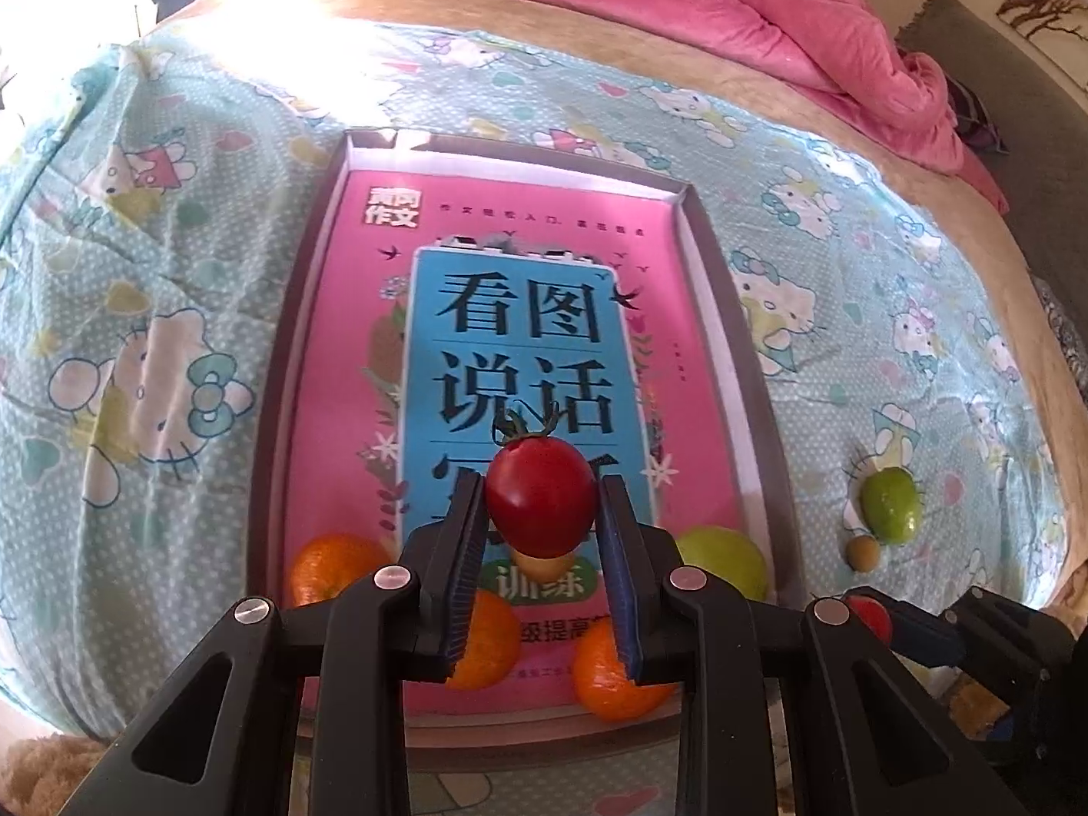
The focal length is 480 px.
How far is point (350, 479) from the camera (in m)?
0.178
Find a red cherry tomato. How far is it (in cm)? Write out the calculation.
Pixel: (540, 492)
Edges: (485, 496), (596, 496)
Apparent size = 596 - 485 = 111 px
Real size ≈ 2.7 cm
Distance from the camera = focal length · real size / apparent size = 480 · 2.7 / 111 = 11.7 cm
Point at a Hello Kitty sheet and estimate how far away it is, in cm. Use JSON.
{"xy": [177, 194], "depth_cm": 21.4}
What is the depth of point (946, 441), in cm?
30.2
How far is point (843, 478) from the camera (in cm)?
25.7
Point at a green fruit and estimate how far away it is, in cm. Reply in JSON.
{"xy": [724, 552], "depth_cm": 17.1}
